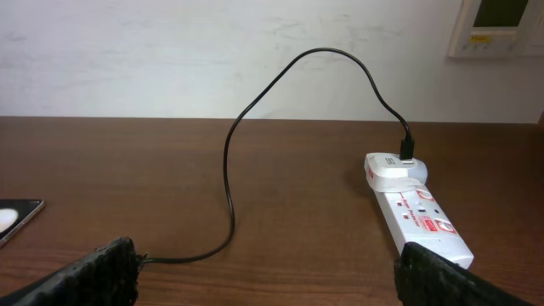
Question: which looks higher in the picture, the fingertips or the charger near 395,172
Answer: The charger near 395,172

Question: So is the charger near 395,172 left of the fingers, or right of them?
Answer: Right

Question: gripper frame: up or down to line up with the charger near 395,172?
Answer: Down

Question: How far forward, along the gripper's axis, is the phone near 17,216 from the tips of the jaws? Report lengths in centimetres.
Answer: 20.5 centimetres

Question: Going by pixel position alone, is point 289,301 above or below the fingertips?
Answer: Below

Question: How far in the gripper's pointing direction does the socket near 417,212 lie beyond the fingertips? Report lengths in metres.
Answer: 0.190 metres

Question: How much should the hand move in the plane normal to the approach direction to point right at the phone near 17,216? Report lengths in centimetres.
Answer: Left 31.8 centimetres; down 14.5 centimetres

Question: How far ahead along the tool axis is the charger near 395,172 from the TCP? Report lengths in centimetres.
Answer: 22.8 centimetres

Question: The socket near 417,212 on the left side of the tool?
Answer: No

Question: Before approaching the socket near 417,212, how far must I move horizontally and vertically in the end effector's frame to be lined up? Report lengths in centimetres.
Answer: Right 17.0 centimetres; down 12.4 centimetres

